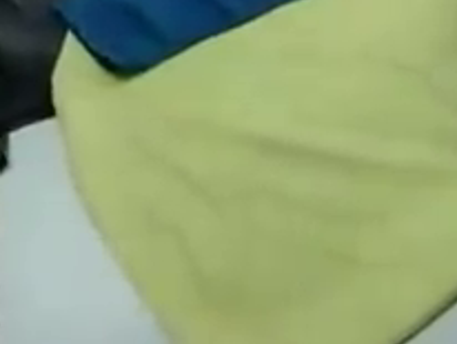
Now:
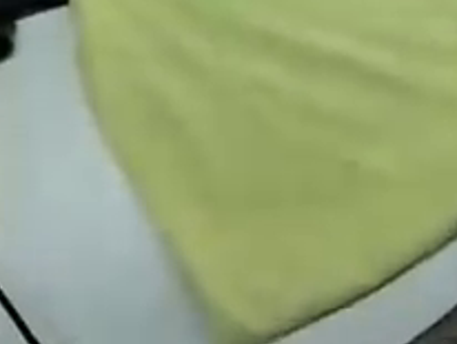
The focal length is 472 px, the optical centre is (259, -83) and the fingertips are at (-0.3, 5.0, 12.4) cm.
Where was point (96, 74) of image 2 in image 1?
[88, 184]
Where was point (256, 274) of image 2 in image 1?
out of view
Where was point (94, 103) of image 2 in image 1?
[89, 212]
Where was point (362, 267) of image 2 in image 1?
[365, 343]
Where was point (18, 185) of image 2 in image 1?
[23, 288]
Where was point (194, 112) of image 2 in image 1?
[187, 217]
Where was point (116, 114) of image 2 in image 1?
[111, 222]
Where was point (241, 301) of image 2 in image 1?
out of view
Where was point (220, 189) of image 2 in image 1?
[219, 286]
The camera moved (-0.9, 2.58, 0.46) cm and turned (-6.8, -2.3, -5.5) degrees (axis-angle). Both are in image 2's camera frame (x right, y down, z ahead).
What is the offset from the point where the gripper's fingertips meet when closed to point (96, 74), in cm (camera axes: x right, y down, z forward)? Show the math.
In image 1: (88, 184)
Lens distortion: too large to triangulate
Depth by eye ~ 22.6 cm
Right of the camera ~ -8.5 cm
Down from the camera ~ 8.2 cm
From the fingertips = (right, down, depth) - fingertips = (-8.5, 8.2, 22.6) - (-0.3, 5.0, 12.4) = (-8.2, 3.2, 10.2) cm
Would closing now pinch that exact spot? no
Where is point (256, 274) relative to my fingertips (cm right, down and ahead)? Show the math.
In image 1: out of view, so can't triangulate
Depth by eye ~ 15.9 cm
Right of the camera ~ -0.2 cm
Down from the camera ~ 15.2 cm
From the fingertips = (right, down, depth) - fingertips = (-0.2, 15.2, 15.9) - (-0.3, 5.0, 12.4) = (0.1, 10.2, 3.5) cm
Would closing now pinch that exact spot? no
